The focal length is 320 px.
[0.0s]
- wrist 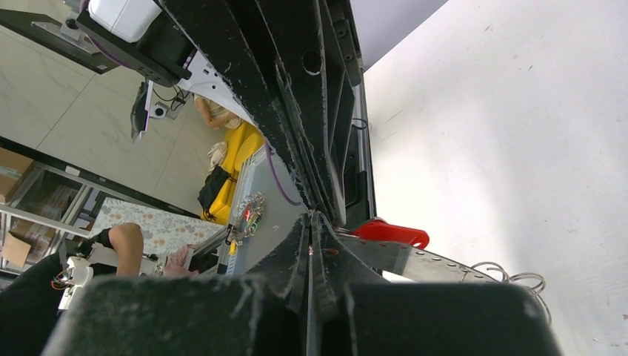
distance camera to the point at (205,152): 298.7 centimetres
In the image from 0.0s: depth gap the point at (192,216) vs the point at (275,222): 199.0 centimetres
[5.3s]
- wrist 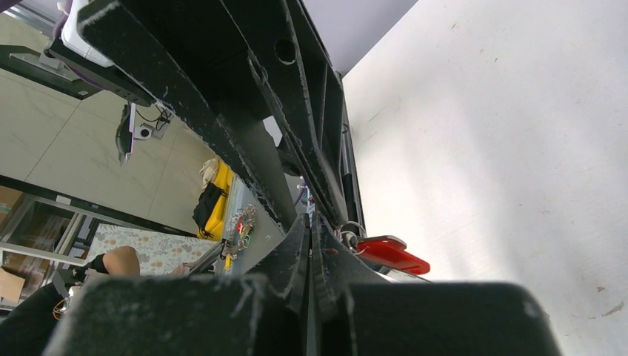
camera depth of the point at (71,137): 246.1 centimetres
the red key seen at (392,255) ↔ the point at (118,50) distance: 15.9 centimetres
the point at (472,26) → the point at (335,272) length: 54.4 centimetres
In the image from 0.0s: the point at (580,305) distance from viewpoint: 27.3 centimetres
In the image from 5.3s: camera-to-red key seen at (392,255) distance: 17.8 centimetres
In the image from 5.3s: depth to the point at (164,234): 250.6 centimetres
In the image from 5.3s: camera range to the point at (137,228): 248.8 centimetres
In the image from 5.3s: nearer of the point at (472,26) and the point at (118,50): The point at (118,50)
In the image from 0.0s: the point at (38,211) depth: 230.4 centimetres
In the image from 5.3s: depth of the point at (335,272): 7.9 centimetres
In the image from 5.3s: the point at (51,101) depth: 245.9 centimetres
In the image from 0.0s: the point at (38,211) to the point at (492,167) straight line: 294.3 centimetres
